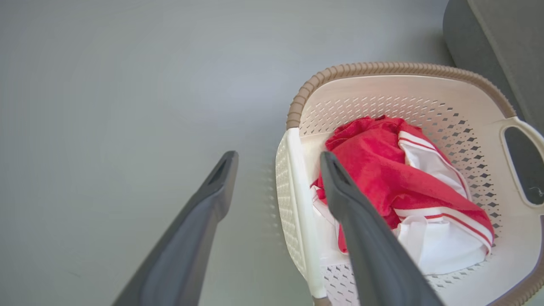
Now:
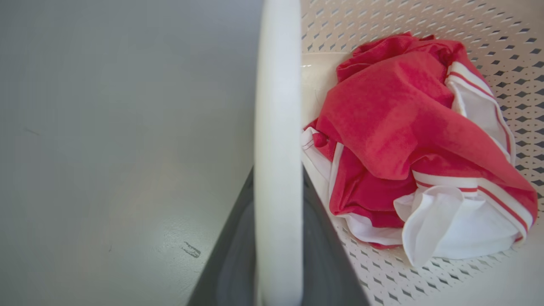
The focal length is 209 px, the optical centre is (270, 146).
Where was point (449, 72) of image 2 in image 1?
[399, 138]
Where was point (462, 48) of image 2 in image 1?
[404, 122]
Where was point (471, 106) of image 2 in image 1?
[420, 157]
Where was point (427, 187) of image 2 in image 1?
[404, 218]
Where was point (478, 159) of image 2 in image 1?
[431, 193]
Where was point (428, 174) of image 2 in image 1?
[403, 209]
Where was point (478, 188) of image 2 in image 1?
[443, 214]
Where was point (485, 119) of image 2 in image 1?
[435, 165]
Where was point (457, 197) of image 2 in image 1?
[424, 222]
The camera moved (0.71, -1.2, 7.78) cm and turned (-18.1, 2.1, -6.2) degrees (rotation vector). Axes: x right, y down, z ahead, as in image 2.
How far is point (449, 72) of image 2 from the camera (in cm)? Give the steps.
Same point in image 1: (399, 138)
Lens distortion: too large to triangulate
Depth by eye ~ 15.3 cm
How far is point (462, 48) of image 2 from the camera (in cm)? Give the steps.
Same point in image 1: (404, 122)
Lens distortion: too large to triangulate
Depth by eye ~ 15.4 cm
